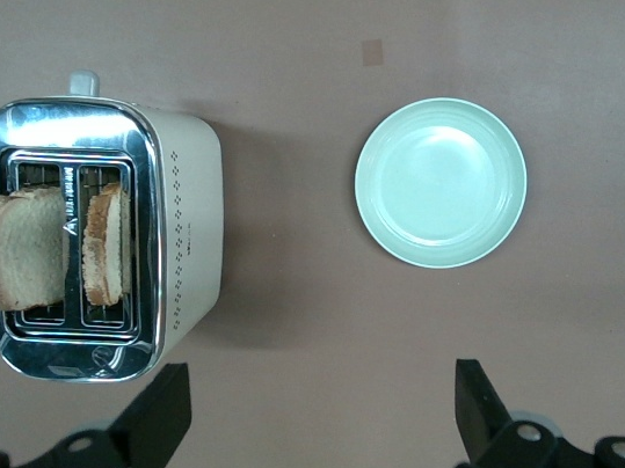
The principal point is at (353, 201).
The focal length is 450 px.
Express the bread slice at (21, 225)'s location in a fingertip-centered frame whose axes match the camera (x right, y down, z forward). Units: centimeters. (-25.6, -4.3, 19.3)
